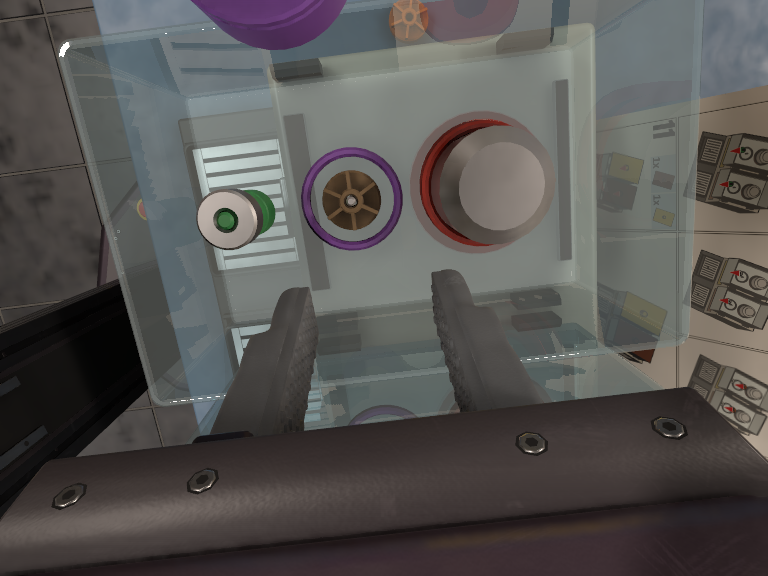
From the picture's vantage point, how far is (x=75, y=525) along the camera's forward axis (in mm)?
64

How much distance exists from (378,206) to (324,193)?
30 millimetres

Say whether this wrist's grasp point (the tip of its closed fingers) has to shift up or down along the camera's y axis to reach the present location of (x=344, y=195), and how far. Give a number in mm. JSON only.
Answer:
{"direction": "up", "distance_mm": 54}

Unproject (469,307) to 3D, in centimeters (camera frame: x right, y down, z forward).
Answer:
(2.5, 0.6, 13.2)

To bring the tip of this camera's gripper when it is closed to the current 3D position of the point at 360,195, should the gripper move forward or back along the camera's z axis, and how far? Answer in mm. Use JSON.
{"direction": "forward", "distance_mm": 74}

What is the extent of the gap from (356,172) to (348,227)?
0.030m

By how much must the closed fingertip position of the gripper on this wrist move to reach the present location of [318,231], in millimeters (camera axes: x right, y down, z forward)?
(-33, -37, 87)

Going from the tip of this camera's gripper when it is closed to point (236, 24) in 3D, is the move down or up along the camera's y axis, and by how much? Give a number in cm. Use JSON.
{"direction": "up", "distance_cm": 6.7}

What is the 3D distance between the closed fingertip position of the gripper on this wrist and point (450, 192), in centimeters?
7.9

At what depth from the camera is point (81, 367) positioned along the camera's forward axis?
1.848ft

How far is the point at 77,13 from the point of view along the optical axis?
1025 millimetres

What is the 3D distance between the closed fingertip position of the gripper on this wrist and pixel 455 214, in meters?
0.076

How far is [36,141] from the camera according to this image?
3.578ft

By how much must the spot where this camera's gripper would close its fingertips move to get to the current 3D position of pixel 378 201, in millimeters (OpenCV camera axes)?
(1, -52, 81)

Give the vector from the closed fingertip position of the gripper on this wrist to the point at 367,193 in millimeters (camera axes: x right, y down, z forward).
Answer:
(-5, -56, 80)

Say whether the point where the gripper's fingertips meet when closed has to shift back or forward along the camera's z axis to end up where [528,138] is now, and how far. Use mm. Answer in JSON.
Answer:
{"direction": "forward", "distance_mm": 46}

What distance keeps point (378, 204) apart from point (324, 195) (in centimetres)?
2.9

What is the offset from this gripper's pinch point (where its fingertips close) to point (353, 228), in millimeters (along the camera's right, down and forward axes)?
(-13, -37, 78)

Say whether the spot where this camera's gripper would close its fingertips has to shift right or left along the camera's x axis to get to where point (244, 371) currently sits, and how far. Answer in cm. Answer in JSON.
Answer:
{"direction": "left", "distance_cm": 3.2}

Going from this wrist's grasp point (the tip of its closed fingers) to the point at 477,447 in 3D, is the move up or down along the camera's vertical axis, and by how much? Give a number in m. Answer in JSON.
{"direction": "down", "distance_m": 0.019}
